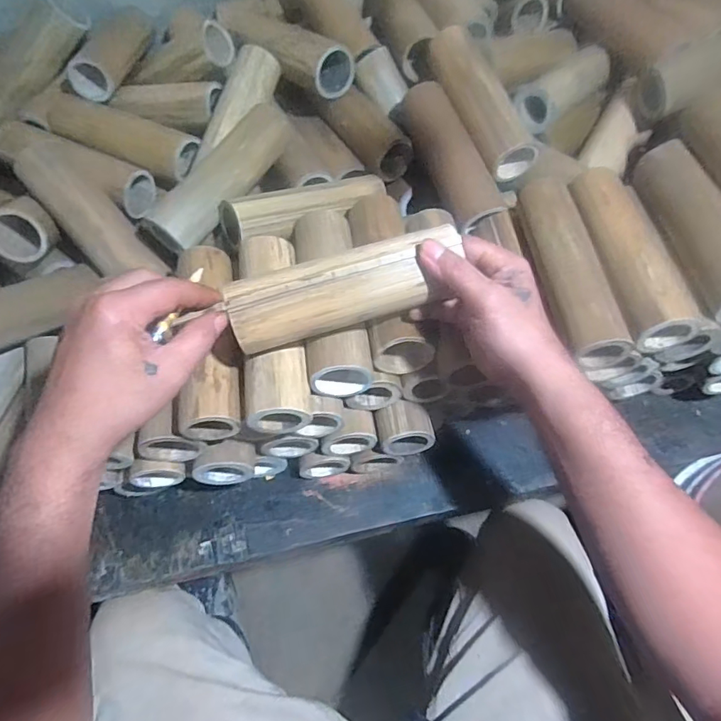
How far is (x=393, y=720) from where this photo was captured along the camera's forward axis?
871mm

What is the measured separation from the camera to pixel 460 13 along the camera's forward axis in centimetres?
58.4

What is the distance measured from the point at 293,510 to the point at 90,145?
1.565 ft

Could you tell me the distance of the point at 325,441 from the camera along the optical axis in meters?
0.48

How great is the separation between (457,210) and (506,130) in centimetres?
9.0

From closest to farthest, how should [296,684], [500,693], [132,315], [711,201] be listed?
[132,315] < [711,201] < [500,693] < [296,684]

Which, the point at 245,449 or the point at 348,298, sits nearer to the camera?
the point at 348,298

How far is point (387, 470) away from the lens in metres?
0.55

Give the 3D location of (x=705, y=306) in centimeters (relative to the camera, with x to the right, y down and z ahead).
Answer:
(29.7, -4.6, 43.2)

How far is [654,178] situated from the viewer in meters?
0.48

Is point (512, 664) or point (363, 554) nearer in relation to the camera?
point (512, 664)

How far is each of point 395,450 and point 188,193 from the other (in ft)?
1.07

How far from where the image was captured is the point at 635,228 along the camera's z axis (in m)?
0.43

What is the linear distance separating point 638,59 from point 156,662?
786 mm

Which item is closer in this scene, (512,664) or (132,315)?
(132,315)

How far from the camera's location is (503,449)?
0.56m

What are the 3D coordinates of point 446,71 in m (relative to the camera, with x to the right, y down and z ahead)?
(0.093, -0.313, 0.543)

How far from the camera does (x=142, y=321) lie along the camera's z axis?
30.0 centimetres

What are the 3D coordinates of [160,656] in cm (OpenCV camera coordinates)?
(-18.2, 26.9, 45.6)

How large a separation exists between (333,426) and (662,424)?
0.40 meters

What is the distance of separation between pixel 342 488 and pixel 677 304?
1.178 ft

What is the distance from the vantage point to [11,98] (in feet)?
1.95

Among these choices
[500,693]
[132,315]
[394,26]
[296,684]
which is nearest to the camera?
[132,315]
